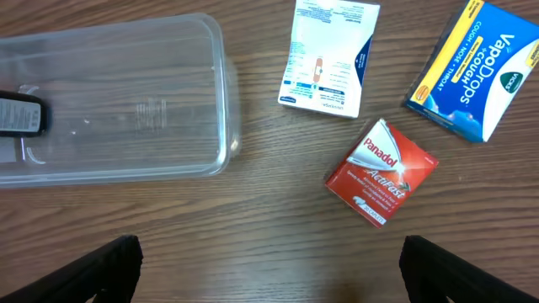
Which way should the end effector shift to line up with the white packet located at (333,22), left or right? right
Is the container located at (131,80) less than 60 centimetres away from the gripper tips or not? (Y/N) Y
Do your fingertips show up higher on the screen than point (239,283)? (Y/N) Y
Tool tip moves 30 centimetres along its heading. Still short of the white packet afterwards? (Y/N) N
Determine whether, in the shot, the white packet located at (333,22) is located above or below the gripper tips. above
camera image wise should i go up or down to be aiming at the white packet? up
